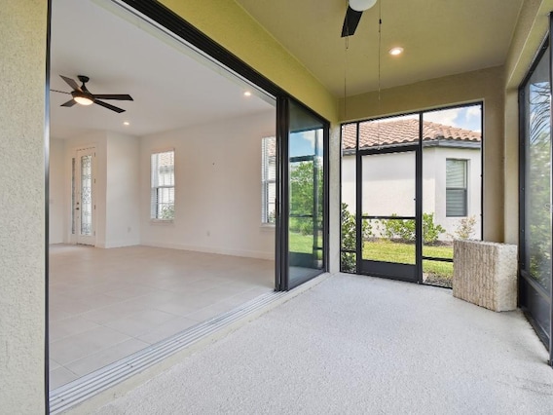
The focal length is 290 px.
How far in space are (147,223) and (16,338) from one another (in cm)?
690

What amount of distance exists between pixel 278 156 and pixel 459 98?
2.55 meters

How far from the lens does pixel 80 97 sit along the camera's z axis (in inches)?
169

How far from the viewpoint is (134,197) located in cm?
791

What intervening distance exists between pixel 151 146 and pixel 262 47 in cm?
563

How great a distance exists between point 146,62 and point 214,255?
376 cm

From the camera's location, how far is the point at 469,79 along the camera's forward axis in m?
3.69

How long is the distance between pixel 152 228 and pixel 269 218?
363 centimetres

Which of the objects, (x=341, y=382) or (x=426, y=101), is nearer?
(x=341, y=382)

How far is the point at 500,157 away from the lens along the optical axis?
3.47 meters

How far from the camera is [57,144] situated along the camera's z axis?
27.1 feet

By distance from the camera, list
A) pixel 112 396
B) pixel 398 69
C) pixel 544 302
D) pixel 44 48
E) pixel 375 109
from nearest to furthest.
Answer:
pixel 44 48
pixel 112 396
pixel 544 302
pixel 398 69
pixel 375 109

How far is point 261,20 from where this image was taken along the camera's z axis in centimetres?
285

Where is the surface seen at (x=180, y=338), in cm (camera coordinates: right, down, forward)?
(-75, 103, 231)

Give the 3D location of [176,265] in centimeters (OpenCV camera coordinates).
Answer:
(-174, 102, 515)

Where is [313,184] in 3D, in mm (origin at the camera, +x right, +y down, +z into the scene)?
(558, -345, 4322)

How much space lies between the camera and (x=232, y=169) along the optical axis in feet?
20.6

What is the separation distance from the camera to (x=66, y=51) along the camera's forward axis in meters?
3.53

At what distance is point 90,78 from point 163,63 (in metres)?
1.30

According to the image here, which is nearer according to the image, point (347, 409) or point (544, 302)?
point (347, 409)

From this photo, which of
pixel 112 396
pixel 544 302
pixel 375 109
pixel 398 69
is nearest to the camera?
pixel 112 396

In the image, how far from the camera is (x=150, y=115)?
6072mm

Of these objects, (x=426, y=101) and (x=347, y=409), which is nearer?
(x=347, y=409)
